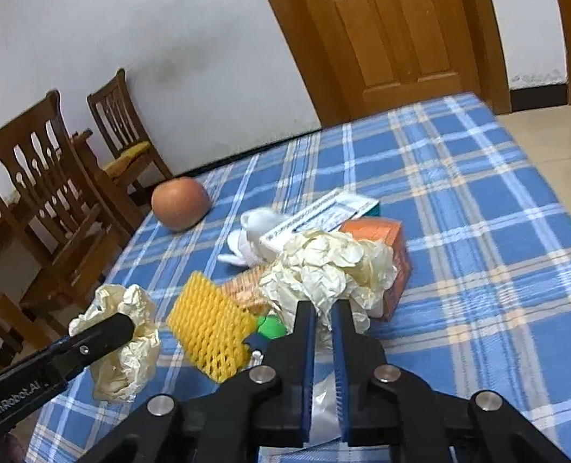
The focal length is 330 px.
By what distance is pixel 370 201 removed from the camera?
25.9 centimetres

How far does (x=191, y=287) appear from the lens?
257mm

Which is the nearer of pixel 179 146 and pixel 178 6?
pixel 178 6

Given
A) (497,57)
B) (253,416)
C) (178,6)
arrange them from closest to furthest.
(253,416)
(497,57)
(178,6)

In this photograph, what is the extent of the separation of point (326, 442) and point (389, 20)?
5.768 ft

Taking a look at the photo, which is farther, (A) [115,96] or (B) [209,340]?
(A) [115,96]

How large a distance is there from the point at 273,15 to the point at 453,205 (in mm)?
1444

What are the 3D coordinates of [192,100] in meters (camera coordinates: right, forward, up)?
(-0.530, 1.693, 0.720)

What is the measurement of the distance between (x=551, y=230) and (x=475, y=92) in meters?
1.698

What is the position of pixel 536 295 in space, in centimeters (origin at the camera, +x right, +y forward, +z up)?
(15.5, 16.0, -4.1)

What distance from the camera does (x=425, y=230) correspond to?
24.6 centimetres

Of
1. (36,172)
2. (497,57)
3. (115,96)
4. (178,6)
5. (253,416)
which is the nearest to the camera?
(253,416)

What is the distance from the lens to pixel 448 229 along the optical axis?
0.774 ft

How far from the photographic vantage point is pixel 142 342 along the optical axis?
0.174 meters

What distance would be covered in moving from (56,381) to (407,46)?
1813mm

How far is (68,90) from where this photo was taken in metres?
1.775

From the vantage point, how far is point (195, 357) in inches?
8.88

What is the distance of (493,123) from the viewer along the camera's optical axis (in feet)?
1.016

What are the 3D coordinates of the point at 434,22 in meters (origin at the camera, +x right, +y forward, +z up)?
(0.719, 1.292, 1.051)

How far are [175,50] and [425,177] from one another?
5.496 feet

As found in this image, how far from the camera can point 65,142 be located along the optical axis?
901mm

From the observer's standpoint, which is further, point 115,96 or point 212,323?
point 115,96
